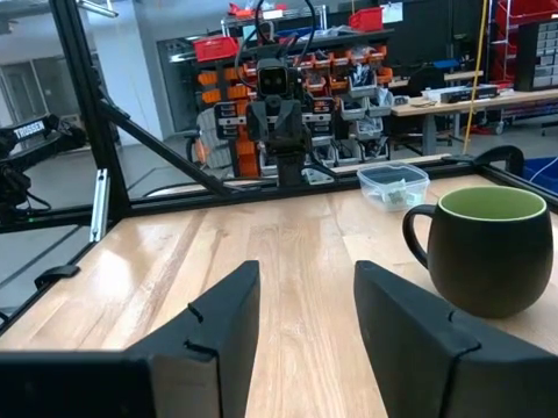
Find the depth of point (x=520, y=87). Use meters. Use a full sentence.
Along the camera's viewing axis, point (x=520, y=87) is 2.31 meters out.
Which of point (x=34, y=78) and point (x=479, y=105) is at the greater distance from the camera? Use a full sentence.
For point (x=34, y=78) versus point (x=479, y=105), the deeper object is point (x=34, y=78).
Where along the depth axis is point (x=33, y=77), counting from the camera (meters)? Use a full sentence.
The scene depth at point (x=33, y=77) is 4.50 meters.
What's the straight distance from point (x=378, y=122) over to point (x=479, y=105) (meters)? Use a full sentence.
The estimated distance from point (x=479, y=105) to point (x=378, y=122) is 0.55 meters.
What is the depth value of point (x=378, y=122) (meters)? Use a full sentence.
The depth of point (x=378, y=122) is 2.23 meters.
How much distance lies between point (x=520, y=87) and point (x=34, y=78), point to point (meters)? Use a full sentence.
The real-world distance between point (x=520, y=87) and point (x=34, y=78) is approximately 5.05 meters.
